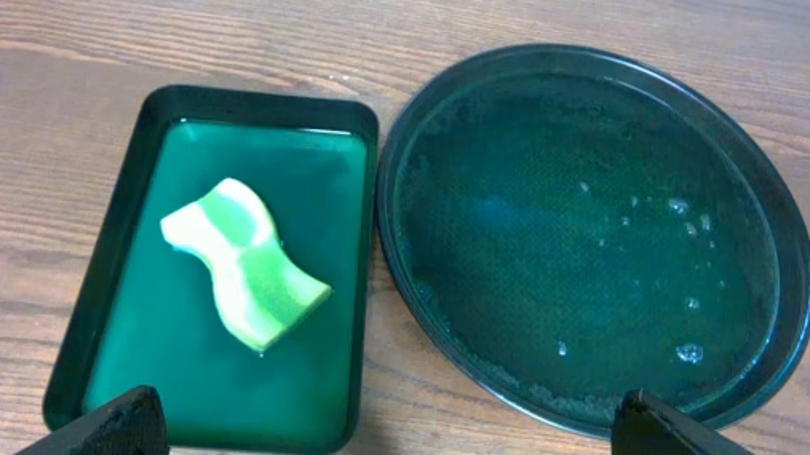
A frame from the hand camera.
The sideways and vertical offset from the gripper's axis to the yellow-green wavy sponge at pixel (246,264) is 10.1 centimetres left and 10.8 centimetres down.
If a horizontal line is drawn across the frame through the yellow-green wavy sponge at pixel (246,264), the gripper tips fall below it.
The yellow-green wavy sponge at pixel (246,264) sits 28.7 centimetres from the gripper's fingertips.
